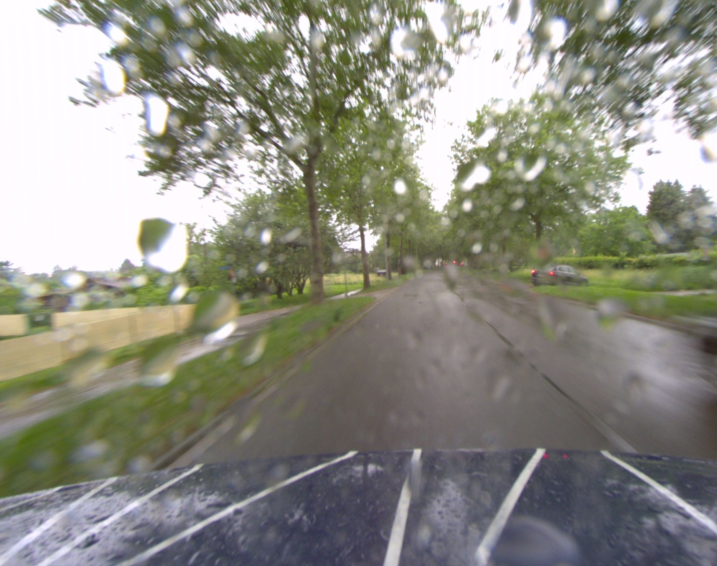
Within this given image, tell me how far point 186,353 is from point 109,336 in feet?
7.90

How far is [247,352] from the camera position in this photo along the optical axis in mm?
7792

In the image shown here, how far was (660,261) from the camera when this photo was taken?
1333 inches

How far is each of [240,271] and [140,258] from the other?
38.4m

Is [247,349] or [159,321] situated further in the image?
[159,321]

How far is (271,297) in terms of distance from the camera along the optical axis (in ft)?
132

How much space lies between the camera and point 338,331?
376 inches

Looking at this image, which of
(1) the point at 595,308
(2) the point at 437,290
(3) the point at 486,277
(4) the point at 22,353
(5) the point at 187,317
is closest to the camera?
(1) the point at 595,308

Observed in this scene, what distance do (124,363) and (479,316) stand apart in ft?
39.1

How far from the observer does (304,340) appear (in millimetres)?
8430

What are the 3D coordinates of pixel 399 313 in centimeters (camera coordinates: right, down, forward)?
(152, 106, 1270)

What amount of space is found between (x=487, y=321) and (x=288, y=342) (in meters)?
5.36

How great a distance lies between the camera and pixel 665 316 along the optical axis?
7.90m

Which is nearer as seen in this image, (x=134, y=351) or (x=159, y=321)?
(x=134, y=351)

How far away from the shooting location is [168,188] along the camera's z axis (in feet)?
47.0

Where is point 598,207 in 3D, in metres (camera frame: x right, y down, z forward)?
(19.02, -5.93, 25.91)

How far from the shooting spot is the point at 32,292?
38.8 meters

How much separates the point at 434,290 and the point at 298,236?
43.1ft

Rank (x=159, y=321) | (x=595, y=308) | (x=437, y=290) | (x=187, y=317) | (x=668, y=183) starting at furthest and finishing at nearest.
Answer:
1. (x=668, y=183)
2. (x=437, y=290)
3. (x=187, y=317)
4. (x=159, y=321)
5. (x=595, y=308)

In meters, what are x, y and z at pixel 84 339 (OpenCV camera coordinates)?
(-8.44, 1.73, 13.26)

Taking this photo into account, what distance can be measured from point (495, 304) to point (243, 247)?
22972 millimetres

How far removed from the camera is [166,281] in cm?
3392

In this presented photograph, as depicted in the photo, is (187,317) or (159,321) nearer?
(159,321)
